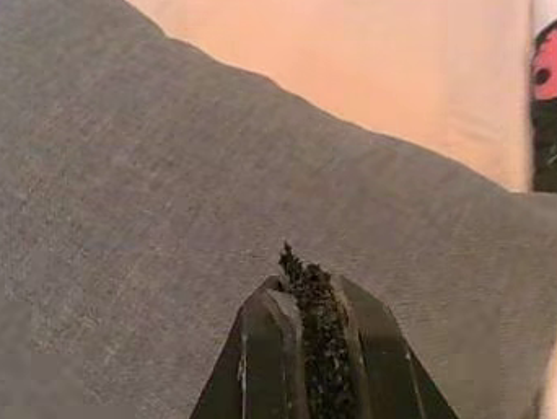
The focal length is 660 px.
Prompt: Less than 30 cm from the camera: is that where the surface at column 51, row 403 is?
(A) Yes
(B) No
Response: A

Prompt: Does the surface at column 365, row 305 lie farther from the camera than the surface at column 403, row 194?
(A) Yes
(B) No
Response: B

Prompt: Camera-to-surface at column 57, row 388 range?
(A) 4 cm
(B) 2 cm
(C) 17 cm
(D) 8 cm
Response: C

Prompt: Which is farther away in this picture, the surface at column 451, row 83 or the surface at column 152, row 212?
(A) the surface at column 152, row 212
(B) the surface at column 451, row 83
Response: B

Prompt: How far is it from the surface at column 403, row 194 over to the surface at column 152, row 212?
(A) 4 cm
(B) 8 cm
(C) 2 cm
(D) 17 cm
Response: B

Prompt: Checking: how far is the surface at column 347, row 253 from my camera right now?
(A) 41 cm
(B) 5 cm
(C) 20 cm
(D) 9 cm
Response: C

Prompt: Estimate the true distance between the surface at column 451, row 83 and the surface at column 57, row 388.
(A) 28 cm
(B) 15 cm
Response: A

